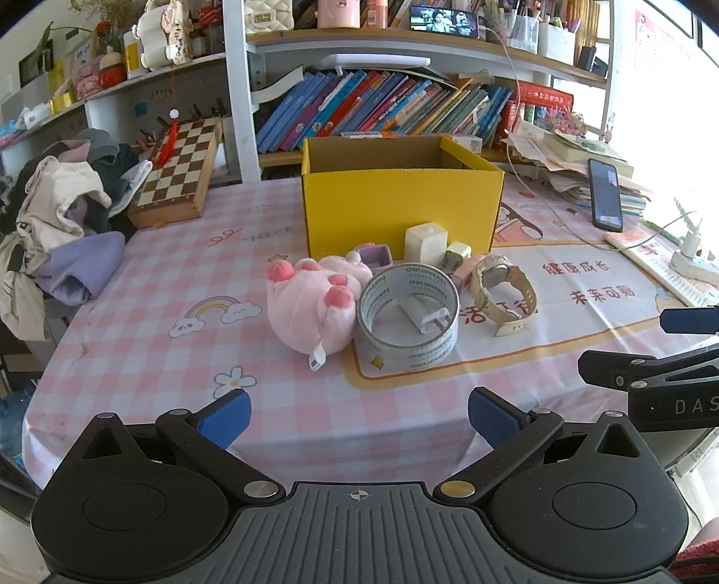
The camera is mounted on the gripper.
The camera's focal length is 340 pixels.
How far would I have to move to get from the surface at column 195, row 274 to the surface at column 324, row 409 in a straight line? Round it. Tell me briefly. Roughly 27 cm in a straight line.
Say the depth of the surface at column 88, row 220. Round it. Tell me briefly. It's 42 cm away.
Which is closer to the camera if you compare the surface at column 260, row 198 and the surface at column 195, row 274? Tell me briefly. The surface at column 195, row 274 is nearer the lens.
